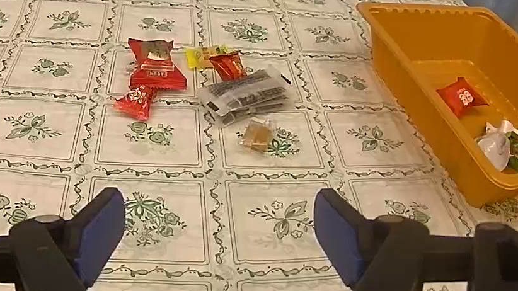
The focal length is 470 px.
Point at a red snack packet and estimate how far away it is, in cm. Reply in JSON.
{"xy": [154, 67], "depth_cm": 42.5}
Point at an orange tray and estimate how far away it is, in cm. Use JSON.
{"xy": [423, 46], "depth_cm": 52.3}
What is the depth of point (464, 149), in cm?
33.6
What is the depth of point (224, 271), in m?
0.291
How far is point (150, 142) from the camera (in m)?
0.380
